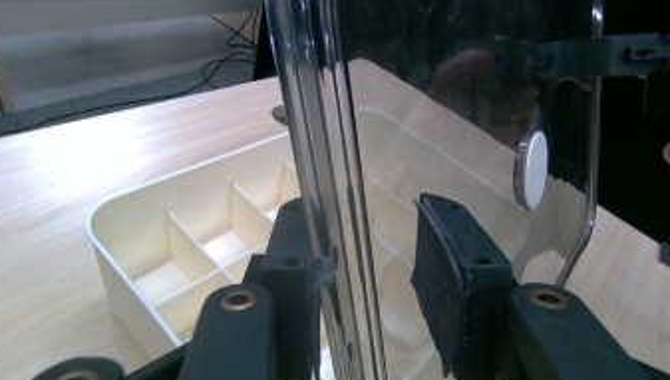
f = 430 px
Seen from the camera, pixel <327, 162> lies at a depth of 0.078 metres.
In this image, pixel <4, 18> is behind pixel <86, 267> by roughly 0.951 metres.
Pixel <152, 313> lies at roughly 0.212 metres from the camera.
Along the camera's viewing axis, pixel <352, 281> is 0.083 metres out.
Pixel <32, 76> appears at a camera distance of 1.464 metres.
